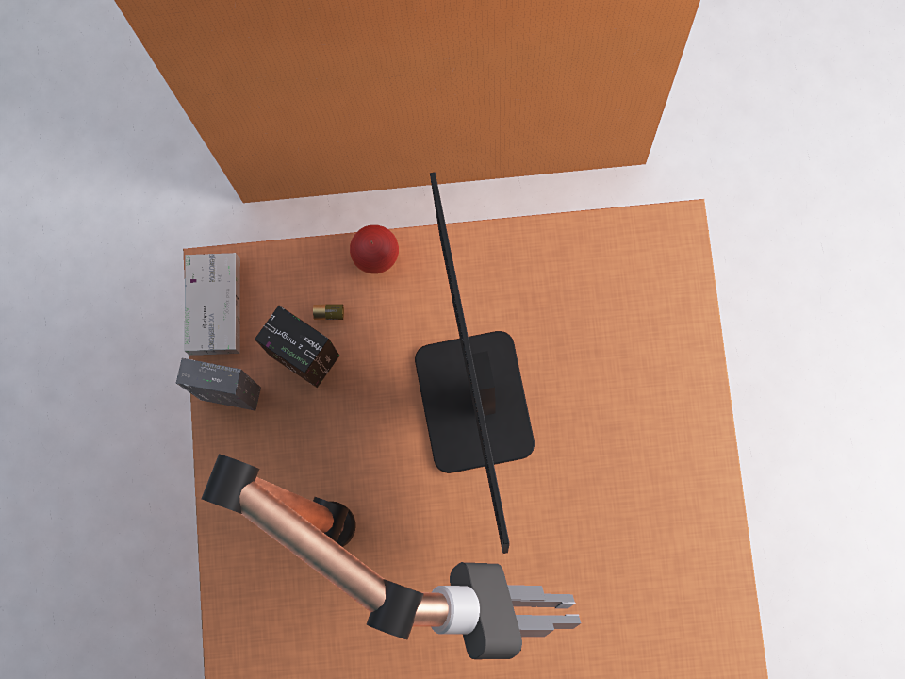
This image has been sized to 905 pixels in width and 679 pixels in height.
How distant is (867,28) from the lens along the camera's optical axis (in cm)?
304.2

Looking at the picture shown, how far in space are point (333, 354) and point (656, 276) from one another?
56.3cm

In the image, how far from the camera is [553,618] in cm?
187.0

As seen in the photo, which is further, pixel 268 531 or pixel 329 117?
pixel 329 117

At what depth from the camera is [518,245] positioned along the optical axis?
2254mm

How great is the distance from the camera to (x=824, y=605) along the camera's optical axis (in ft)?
9.15

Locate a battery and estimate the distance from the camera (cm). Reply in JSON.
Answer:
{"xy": [328, 311], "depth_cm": 221.6}

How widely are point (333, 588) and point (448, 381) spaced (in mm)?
390

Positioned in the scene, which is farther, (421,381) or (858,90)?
(858,90)

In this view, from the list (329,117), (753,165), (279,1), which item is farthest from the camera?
(753,165)

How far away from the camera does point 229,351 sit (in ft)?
7.25

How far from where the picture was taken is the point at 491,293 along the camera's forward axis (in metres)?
2.24

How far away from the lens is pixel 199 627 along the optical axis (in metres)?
2.83

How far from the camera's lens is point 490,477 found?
1740mm

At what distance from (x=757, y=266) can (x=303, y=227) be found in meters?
1.03

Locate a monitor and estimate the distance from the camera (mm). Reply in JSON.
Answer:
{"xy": [455, 396], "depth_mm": 2196}

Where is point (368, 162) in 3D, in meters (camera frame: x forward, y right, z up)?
(2.818, -0.181, 0.379)

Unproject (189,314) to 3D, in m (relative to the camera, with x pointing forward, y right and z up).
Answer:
(2.210, -0.443, 0.042)

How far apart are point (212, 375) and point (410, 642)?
53.7 centimetres
